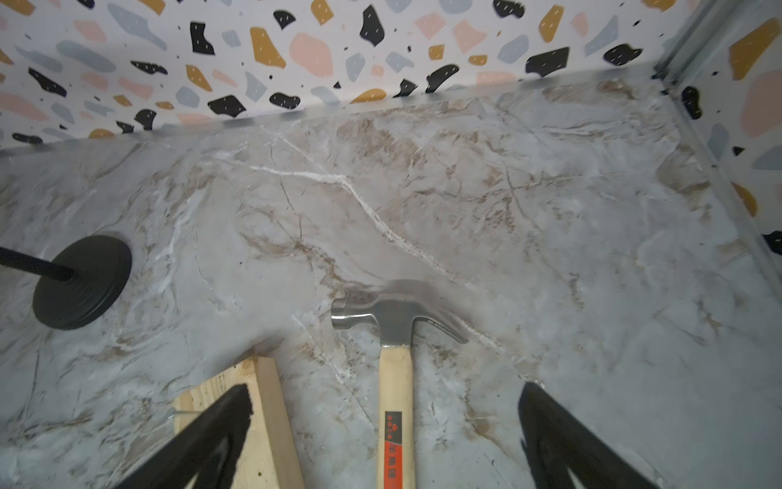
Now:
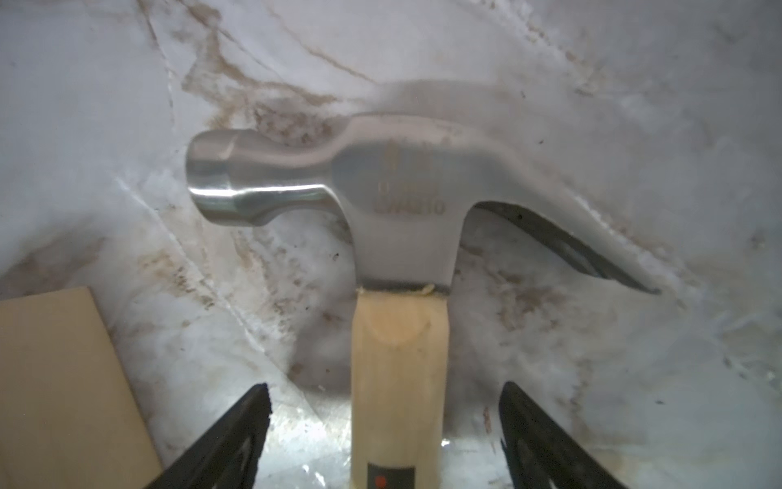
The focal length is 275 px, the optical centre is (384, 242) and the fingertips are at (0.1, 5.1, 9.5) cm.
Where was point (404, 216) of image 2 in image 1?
[394, 322]
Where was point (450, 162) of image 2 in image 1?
[406, 305]
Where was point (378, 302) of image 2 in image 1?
[387, 349]
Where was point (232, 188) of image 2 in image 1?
[344, 316]
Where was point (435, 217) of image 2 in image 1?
[403, 322]
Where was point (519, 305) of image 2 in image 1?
[440, 357]
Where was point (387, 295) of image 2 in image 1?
[390, 347]
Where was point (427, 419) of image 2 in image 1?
[405, 393]
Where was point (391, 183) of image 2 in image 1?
[390, 312]
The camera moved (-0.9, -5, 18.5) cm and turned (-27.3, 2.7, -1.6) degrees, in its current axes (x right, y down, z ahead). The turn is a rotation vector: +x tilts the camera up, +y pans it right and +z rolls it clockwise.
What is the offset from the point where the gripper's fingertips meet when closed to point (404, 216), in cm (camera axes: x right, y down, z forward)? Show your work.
Same point in image 1: (394, 322)
Lens distortion: small, but non-square pixels can throw off triangulation
Estimated depth ≈ 7.9 cm
Right of the camera = (x - centre x) * depth / focal length = (404 - 384) * 7.9 / 275 = 0.6 cm
Down from the camera = (y - centre y) * depth / focal length = (216 - 242) * 7.9 / 275 = -0.7 cm
From the fingertips = (right, down, depth) - fingertips = (0.6, -0.7, 7.9) - (0.1, 5.1, 9.5) = (0.5, -5.8, -1.6) cm
Would closing now pinch that exact spot? no
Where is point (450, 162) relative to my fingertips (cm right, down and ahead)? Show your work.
Same point in image 1: (406, 305)
Lens distortion: small
Corrected for the turn = (406, 305) rotated by (27.3, -2.7, 1.6) degrees = (393, 172)
Disparity in x = 393 - 450 = -57 px
Pixels from centre = 393 - 384 = 9 px
Depth = (focal length * move right - pixels from centre * move ahead) / disparity = (275 * (-0.9) - 9 * 18.5) / (-57) = (-247.5 - 166.5) / (-57) = -414 / (-57) = 7.3 cm
Right of the camera = (x - centre x) * depth / focal length = (450 - 384) * 7.3 / 275 = 1.8 cm
Down from the camera = (y - centre y) * depth / focal length = (162 - 242) * 7.3 / 275 = -2.1 cm
From the fingertips = (right, down, depth) - fingertips = (1.8, -2.1, 7.3) - (0.1, 5.1, 9.5) = (1.7, -7.2, -2.2) cm
Would closing now pinch that exact spot? no
